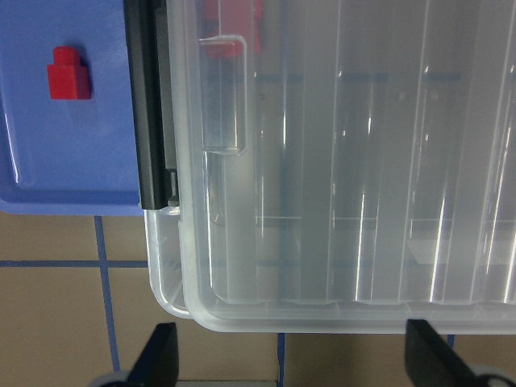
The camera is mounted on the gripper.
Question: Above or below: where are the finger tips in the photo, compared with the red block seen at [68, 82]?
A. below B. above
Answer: A

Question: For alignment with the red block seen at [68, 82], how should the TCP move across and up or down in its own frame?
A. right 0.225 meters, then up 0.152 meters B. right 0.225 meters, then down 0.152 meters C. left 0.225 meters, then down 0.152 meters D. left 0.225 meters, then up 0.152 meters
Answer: D

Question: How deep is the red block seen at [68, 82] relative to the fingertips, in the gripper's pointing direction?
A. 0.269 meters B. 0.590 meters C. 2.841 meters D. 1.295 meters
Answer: A

